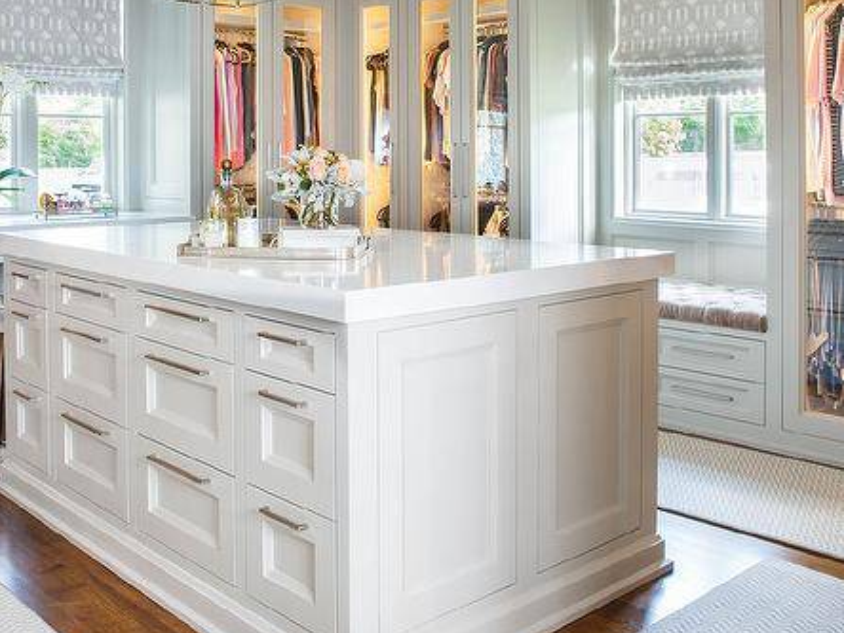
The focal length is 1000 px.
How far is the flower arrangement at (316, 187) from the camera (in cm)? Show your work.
Edge pixels: (272, 185), (363, 185)
Real size ≈ 27.9 cm
Size in pixels = 363 - 272 = 91 px
Distance = focal length × real size / size in pixels = 1000 × 27.9 / 91 = 306.6 cm
